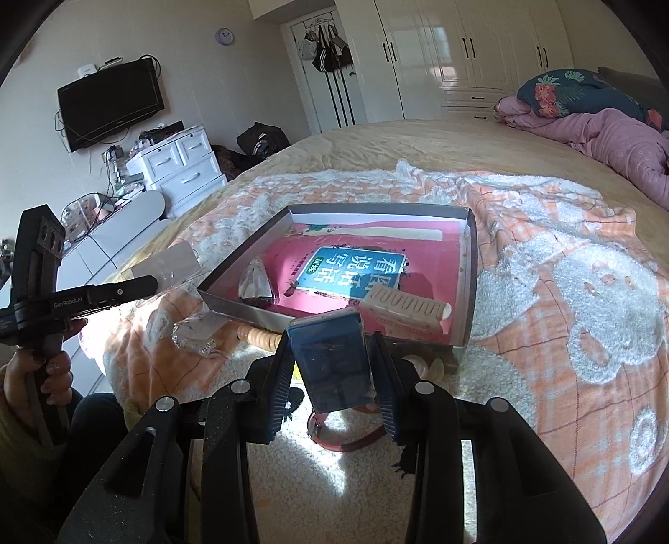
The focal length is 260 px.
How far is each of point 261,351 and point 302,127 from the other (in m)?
3.517

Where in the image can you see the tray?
(468, 260)

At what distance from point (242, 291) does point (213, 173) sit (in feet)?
5.455

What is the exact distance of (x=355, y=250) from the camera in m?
0.342

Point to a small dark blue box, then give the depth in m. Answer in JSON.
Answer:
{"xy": [333, 364], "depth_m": 0.100}

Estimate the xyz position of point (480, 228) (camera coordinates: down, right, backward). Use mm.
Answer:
(-67, 213, -322)

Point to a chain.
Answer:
[195,335]

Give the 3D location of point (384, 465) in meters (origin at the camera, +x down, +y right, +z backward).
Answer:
(0.130, 0.035, -0.137)

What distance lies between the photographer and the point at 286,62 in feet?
8.160

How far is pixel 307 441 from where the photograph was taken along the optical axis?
16.5 cm

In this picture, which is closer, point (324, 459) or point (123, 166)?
point (324, 459)

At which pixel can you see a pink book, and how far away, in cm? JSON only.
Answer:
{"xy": [431, 255], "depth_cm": 30.3}

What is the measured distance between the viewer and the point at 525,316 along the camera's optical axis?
19.1cm

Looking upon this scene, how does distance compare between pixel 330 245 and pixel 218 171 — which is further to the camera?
pixel 218 171

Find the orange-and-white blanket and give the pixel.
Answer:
[565,293]

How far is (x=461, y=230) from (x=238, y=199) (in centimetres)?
58.8

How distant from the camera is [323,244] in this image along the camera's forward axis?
1.226 feet

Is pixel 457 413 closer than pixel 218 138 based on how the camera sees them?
Yes

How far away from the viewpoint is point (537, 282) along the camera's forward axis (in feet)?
0.699

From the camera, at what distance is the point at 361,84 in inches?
83.72

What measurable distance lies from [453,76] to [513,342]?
2.697 m

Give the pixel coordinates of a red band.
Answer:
(343,442)

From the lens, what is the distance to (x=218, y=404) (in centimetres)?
6.8
